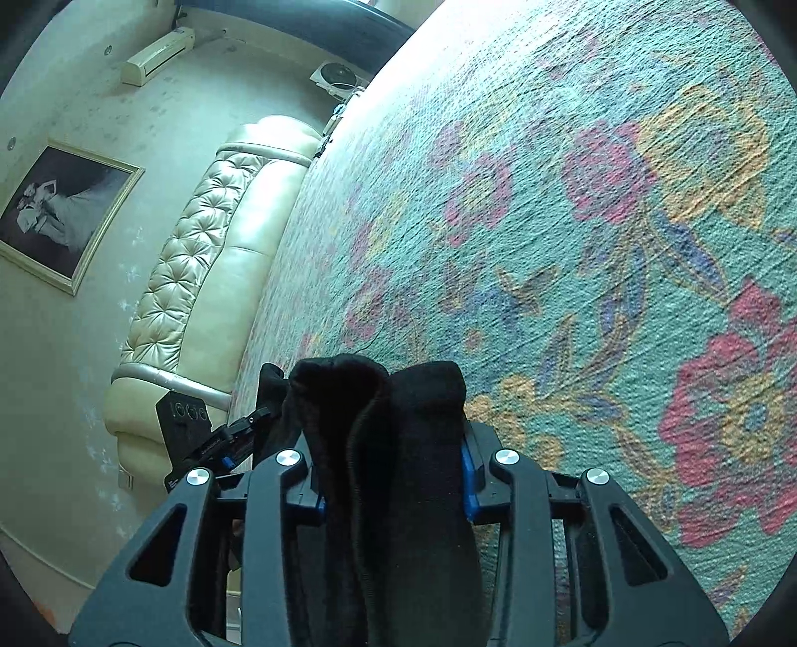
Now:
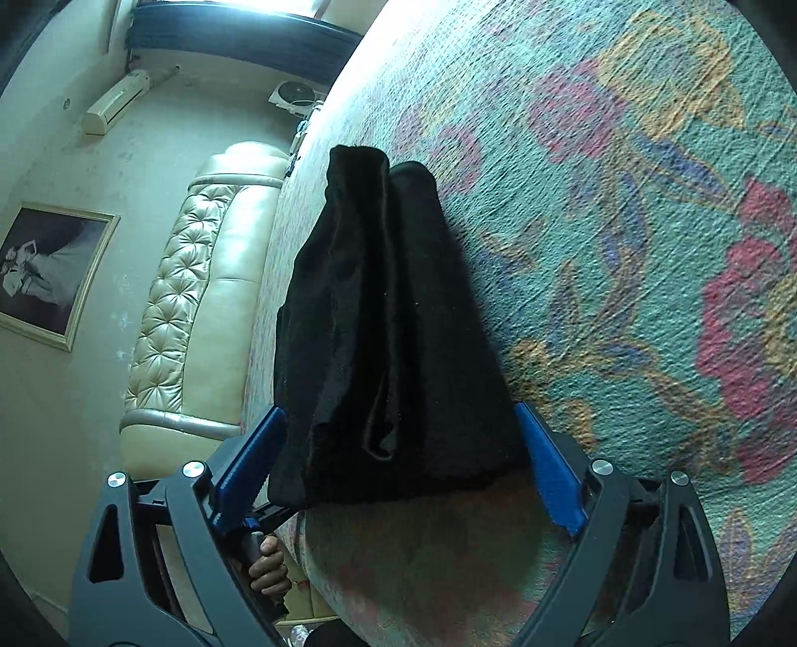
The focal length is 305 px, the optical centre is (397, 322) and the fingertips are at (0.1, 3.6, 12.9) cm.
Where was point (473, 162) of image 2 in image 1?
[503, 197]
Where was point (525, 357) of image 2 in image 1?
[513, 390]
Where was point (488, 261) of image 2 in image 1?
[499, 297]
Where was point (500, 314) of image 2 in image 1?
[500, 348]
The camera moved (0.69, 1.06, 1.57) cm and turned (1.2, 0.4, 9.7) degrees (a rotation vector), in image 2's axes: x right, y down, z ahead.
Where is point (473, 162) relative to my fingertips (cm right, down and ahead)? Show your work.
In image 1: (503, 197)
Lens distortion: too large to triangulate
Depth by eye ≈ 16.4 cm
Right of the camera ≈ 4.6 cm
Down from the camera ≈ -9.8 cm
From the fingertips = (right, down, depth) - fingertips = (4.6, -9.8, 16.4) - (0.1, 3.6, 12.9) = (4.5, -13.4, 3.5) cm
Between the fingers? no
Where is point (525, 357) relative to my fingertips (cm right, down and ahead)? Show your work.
In image 1: (513, 390)
Lens distortion: small
With the camera's turn undone = (513, 390) rotated by (-1.2, -0.4, -9.7) degrees = (521, 376)
Shift in y = 376 - 357 = 19 px
Pixels from centre = 376 - 322 = 54 px
Depth = (focal length · move down - pixels from centre · move ahead) / shift = (305 · 1.06 - 54 · 1.57) / 19 = (323.3 - 84.78) / 19 = 238.52 / 19 = 12.6 cm
Right of the camera ≈ 5.6 cm
Down from the camera ≈ 1.6 cm
From the fingertips = (right, down, depth) - fingertips = (5.6, 1.6, 12.6) - (0.1, 3.6, 12.9) = (5.5, -2.0, -0.3) cm
Between the fingers? no
